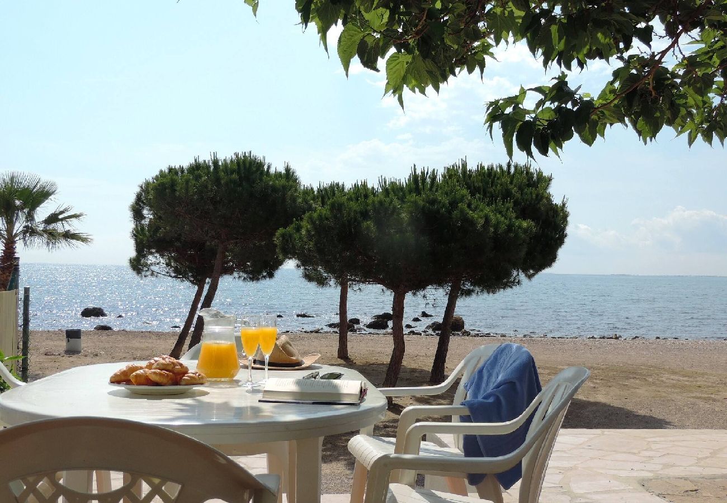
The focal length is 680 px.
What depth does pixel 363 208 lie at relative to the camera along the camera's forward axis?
872 centimetres

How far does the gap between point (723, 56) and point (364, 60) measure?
1491 mm

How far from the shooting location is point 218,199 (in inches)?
449

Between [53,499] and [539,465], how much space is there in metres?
1.44

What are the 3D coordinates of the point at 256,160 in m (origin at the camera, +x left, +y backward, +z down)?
(1.88, -11.98, -1.61)

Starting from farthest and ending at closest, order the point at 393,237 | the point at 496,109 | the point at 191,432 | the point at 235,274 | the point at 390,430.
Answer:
the point at 235,274 > the point at 393,237 > the point at 390,430 > the point at 496,109 > the point at 191,432

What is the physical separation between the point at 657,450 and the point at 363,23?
14.3 feet

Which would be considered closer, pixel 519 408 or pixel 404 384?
pixel 519 408

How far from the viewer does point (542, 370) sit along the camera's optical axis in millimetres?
11852

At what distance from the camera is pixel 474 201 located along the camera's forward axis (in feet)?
29.1

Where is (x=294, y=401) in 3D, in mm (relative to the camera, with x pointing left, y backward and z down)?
(214, -2111, 466)

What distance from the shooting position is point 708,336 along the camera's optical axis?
96.6 feet

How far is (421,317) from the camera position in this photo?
38312mm

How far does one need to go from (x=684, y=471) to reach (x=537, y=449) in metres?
2.91

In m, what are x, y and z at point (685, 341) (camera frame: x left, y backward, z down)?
(-10.78, -22.67, 3.02)

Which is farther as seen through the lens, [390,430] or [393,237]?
[393,237]

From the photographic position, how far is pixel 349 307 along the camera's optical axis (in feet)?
165

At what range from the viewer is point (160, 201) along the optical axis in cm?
1141

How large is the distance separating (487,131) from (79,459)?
66.9 inches

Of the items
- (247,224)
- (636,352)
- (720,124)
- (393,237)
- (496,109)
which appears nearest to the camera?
(496,109)

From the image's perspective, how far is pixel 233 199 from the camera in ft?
37.2

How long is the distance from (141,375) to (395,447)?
3.10ft
